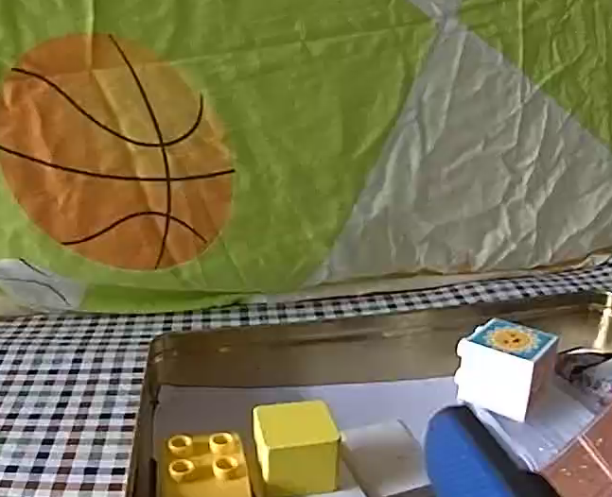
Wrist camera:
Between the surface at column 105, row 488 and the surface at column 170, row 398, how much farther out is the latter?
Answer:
Looks like 5.0 cm.
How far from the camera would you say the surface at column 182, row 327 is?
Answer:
Close to 40.8 cm.
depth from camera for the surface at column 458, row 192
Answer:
Maybe 43.2 cm.
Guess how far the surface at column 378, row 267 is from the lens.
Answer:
Maybe 43.8 cm.
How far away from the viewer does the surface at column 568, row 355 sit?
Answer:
The camera is 29.3 cm from the surface at column 568, row 355.
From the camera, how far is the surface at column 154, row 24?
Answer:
That's 33.4 cm.
